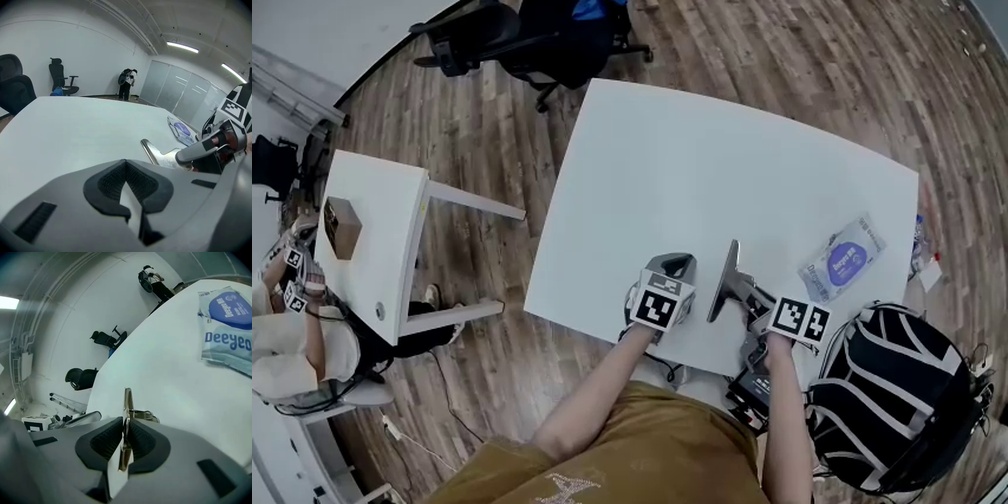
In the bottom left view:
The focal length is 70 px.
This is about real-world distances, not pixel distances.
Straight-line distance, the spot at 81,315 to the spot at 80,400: 309 centimetres.
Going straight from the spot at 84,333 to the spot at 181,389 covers 254 centimetres.
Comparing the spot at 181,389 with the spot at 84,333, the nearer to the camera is the spot at 181,389.
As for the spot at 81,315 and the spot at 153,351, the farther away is the spot at 81,315.
